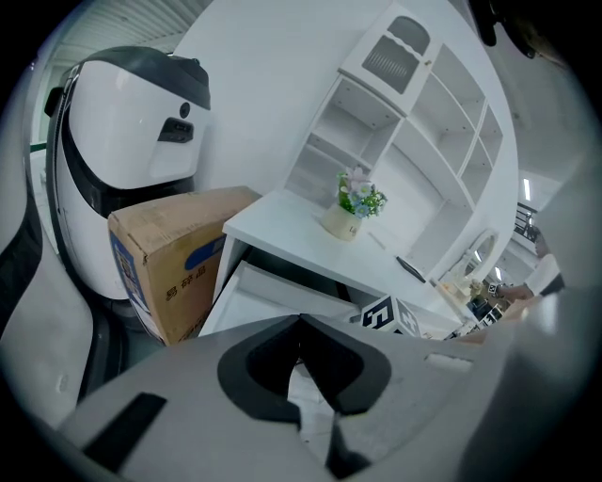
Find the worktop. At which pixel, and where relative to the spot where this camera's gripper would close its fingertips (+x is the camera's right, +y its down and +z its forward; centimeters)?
[283, 212], offset (-4.9, -12.8, 24.4)

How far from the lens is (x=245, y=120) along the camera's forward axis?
562 mm

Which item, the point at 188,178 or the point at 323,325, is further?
the point at 188,178

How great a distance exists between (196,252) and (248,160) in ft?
1.89

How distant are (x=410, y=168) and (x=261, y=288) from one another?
3.144ft

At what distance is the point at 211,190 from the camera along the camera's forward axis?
44.3 centimetres

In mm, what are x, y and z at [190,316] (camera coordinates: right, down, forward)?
(-376, 259, 383)

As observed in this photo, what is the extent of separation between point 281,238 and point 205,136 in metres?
0.83

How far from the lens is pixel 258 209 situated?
29.1 cm

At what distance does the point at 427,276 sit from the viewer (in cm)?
69.3

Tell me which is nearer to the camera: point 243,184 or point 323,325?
point 323,325

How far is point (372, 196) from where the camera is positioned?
341 mm

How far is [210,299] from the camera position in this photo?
1.624ft

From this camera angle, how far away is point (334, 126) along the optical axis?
574mm

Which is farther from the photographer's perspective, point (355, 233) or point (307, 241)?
point (355, 233)

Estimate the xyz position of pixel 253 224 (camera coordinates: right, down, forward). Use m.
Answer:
(-0.076, -0.028, 0.225)

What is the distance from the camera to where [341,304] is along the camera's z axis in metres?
0.35

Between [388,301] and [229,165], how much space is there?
0.86m
